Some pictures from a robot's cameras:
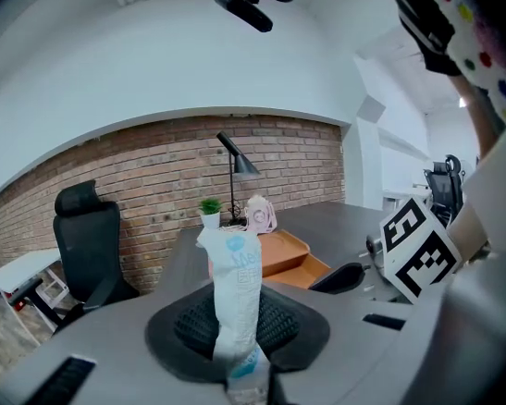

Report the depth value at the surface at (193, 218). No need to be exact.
approx. 0.84 meters

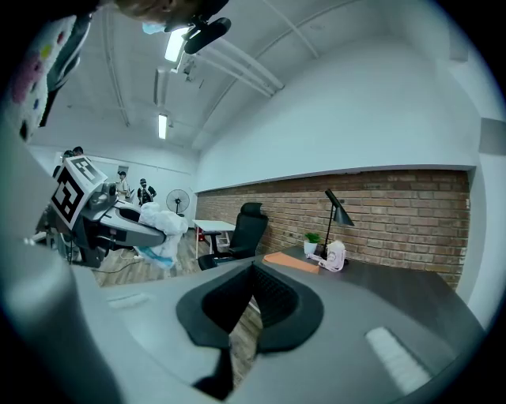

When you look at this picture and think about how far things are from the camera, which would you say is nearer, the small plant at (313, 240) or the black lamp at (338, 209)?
the black lamp

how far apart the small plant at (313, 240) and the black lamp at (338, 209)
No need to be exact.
approx. 0.31 meters

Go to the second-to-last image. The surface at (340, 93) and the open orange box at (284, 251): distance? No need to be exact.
approx. 1.48 meters

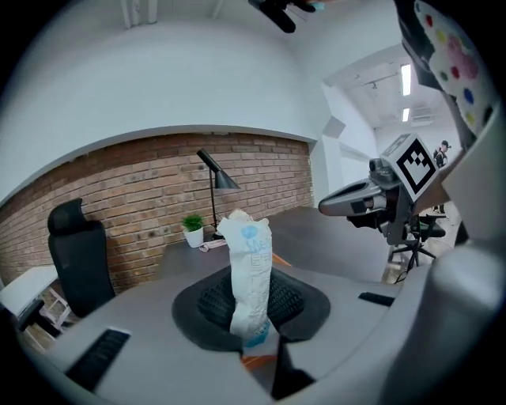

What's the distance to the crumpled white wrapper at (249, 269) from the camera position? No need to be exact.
approx. 0.07 meters

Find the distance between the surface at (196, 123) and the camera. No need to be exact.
approx. 0.57 meters

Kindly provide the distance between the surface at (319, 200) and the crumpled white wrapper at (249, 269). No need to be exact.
approx. 1.41 meters

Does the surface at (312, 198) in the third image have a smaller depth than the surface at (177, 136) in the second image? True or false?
true

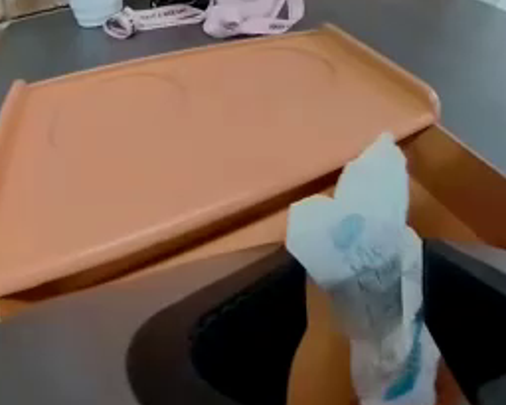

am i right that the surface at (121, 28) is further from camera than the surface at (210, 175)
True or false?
true

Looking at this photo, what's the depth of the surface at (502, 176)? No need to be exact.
approx. 0.13 meters

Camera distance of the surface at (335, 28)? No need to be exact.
approx. 0.22 meters

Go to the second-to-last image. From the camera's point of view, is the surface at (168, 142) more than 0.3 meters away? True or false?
true

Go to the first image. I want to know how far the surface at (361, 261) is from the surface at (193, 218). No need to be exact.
approx. 0.86 meters

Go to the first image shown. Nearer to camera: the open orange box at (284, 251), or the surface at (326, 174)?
the open orange box at (284, 251)

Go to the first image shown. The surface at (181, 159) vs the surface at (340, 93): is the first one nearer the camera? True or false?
true

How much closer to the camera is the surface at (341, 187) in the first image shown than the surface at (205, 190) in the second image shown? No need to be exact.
1.98 meters

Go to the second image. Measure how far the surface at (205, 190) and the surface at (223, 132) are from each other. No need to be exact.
approx. 1.62 meters

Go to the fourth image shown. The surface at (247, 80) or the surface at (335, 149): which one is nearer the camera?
the surface at (335, 149)

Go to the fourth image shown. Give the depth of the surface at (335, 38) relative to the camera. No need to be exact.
approx. 0.22 meters

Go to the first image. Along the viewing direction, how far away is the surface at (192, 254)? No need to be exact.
approx. 0.49 meters

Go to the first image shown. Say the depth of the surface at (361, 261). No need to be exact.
approx. 0.17 meters

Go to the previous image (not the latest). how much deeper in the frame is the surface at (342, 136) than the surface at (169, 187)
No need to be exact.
approx. 0.88 meters

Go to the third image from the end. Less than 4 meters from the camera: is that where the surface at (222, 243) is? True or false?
true

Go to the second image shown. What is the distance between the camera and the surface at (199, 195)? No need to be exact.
approx. 4.15 meters

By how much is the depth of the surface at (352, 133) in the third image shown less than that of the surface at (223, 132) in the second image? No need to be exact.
0.92 meters

